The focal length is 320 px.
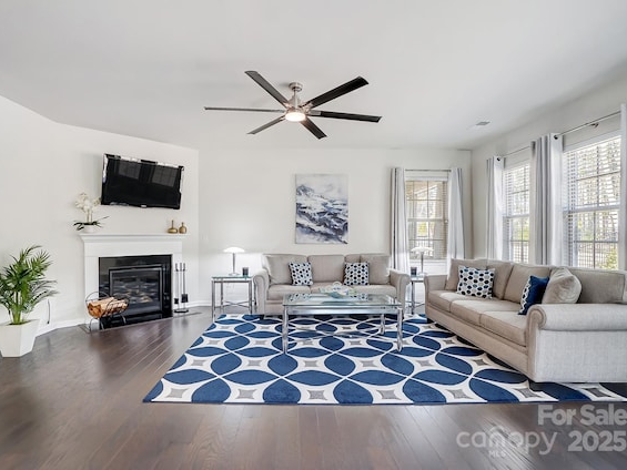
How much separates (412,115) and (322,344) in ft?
10.2

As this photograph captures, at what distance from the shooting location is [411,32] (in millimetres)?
2473

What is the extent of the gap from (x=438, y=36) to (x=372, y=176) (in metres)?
3.42

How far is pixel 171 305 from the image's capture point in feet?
16.2

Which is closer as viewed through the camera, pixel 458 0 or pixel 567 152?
pixel 458 0

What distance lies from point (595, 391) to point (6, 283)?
17.8 feet

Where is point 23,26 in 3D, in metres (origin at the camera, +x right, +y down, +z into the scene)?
(-2.13, -1.54, 2.24)

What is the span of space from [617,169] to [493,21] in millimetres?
2347

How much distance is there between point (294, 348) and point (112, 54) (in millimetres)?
3252

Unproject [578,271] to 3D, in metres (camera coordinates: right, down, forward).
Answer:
(2.56, 0.35, 3.22)

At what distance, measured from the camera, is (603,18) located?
7.88ft

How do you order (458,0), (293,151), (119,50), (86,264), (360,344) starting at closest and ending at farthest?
(458,0) → (119,50) → (360,344) → (86,264) → (293,151)

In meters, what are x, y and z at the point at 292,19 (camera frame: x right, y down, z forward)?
(-0.15, -1.54, 2.27)

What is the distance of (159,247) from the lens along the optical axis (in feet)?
16.3

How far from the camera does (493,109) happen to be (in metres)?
4.08

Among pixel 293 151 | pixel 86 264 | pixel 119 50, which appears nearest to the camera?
pixel 119 50

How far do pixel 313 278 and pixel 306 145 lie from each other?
229cm

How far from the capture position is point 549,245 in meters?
4.04

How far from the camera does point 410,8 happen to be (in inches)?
86.6

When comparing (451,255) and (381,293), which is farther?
(451,255)

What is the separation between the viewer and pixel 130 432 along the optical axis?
6.28 feet

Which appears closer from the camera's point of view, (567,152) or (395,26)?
(395,26)

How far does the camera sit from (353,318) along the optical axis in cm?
478
